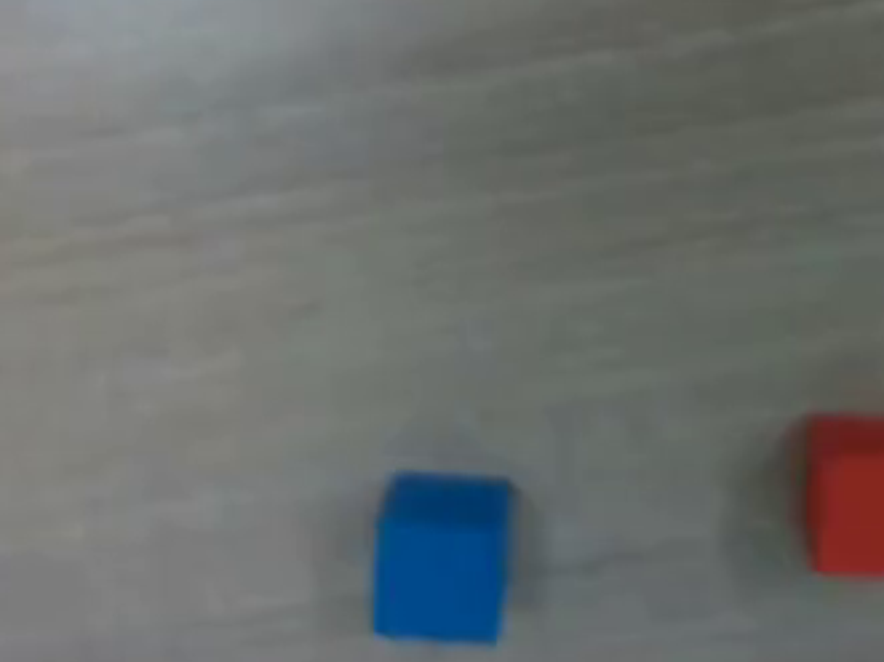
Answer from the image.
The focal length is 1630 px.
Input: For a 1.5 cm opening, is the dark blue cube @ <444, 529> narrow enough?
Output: No.
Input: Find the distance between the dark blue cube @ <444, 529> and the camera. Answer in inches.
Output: 12.6
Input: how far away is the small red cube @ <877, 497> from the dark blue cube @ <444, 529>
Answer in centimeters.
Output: 8.5
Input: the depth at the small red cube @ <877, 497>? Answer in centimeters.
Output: 31.9
